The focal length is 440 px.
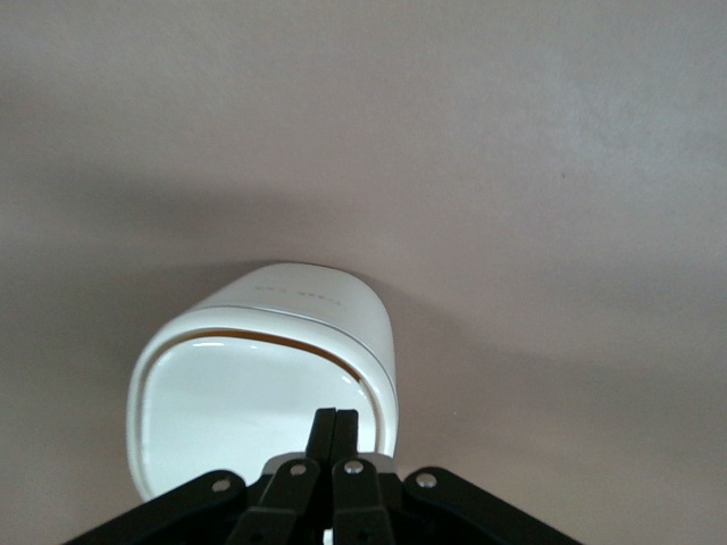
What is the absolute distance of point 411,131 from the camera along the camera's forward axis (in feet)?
0.97

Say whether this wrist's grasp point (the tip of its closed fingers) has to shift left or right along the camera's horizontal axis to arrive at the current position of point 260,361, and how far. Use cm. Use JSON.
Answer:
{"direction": "left", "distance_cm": 3.8}

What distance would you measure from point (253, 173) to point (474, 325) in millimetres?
195

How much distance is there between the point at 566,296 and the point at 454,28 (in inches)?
7.83

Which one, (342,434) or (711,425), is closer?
(342,434)

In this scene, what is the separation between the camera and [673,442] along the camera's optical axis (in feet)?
1.12

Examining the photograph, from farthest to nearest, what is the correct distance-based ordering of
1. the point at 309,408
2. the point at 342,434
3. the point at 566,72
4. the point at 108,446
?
the point at 108,446 > the point at 566,72 > the point at 309,408 > the point at 342,434

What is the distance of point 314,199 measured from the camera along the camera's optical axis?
312mm

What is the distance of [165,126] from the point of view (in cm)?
30.6

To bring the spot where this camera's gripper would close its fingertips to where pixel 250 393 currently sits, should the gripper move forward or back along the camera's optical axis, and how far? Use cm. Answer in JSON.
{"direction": "forward", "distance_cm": 4.3}

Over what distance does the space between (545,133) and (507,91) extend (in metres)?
0.04

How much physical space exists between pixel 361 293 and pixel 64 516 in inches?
14.62

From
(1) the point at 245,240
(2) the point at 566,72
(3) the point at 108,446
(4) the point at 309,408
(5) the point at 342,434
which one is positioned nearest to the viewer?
(5) the point at 342,434

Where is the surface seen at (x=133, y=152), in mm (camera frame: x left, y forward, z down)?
(169, 312, -87)

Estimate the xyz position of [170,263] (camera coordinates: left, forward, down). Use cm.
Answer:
(15.0, 33.2, -0.7)

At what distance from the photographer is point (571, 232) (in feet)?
1.00

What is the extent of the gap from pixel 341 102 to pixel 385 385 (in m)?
0.19

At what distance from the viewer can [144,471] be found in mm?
216

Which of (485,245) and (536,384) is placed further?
(536,384)

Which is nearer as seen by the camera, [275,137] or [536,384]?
[275,137]

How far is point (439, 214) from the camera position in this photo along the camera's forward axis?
12.15 inches

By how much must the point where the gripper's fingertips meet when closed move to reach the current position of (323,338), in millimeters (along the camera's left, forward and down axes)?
(11, 41, -24)

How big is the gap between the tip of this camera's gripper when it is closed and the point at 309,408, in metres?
0.05

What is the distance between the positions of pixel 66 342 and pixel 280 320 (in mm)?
263

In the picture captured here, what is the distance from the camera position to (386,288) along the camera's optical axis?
326mm

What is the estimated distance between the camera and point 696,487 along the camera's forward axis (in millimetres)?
350

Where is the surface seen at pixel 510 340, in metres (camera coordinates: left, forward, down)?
(-0.107, 0.329, 0.050)
